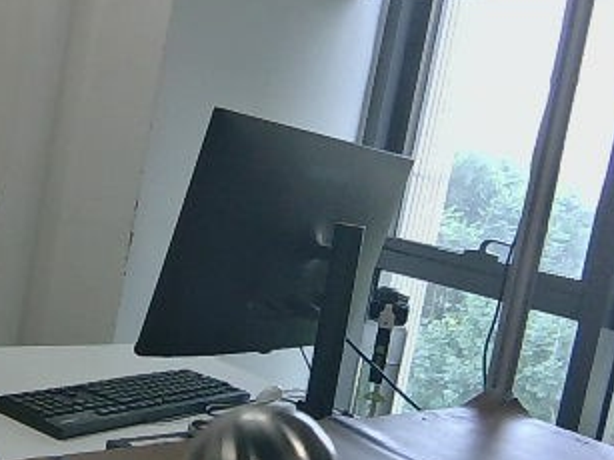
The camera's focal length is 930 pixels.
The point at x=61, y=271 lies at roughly 8.7 feet from the camera.
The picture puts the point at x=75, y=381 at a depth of 4.8 feet.
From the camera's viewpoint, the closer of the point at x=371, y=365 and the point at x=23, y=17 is the point at x=371, y=365.
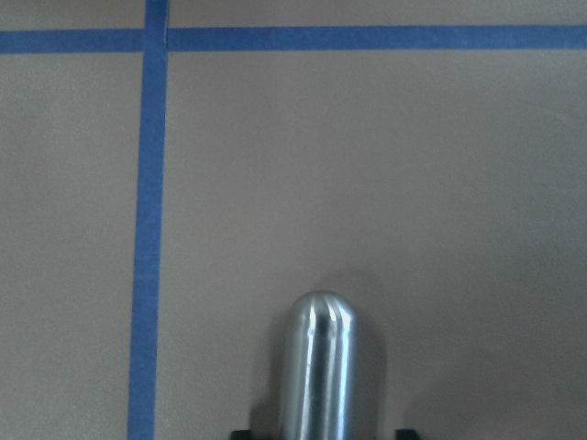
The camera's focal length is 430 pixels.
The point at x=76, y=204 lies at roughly 0.5 feet from the camera.
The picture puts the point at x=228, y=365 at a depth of 0.5 feet.
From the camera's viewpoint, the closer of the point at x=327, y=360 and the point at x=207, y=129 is the point at x=327, y=360.
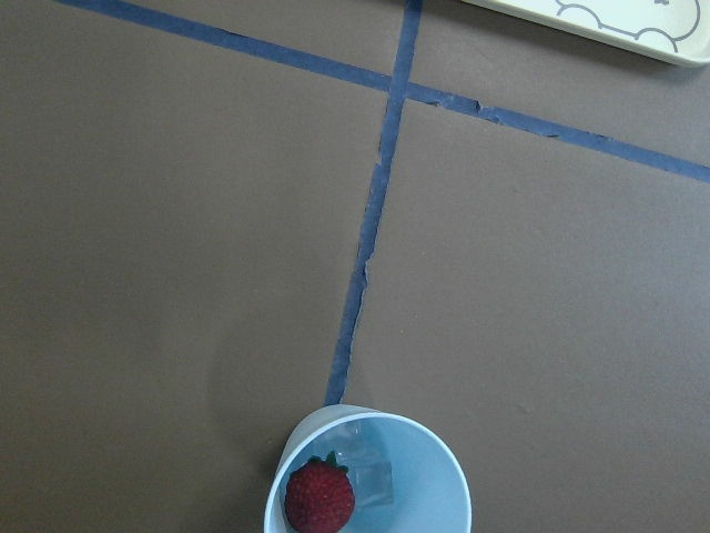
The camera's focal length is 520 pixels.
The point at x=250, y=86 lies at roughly 0.9 feet from the camera.
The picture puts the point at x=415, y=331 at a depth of 0.9 feet.
